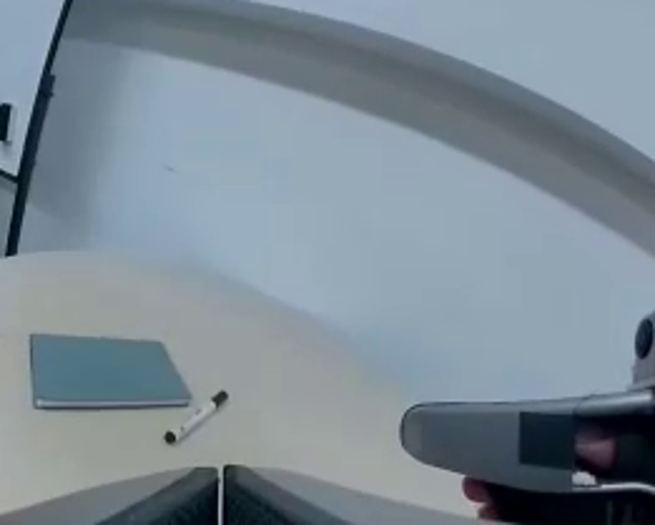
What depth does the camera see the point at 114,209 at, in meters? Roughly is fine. It's about 1.19 meters away.
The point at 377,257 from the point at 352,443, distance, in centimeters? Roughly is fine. About 60 centimeters apart.
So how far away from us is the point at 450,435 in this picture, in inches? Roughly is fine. That's 6 inches.
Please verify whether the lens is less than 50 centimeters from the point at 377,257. no
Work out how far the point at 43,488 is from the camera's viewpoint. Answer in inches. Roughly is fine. 11 inches.
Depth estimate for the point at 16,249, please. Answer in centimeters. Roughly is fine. The camera is 92 centimeters from the point at 16,249.
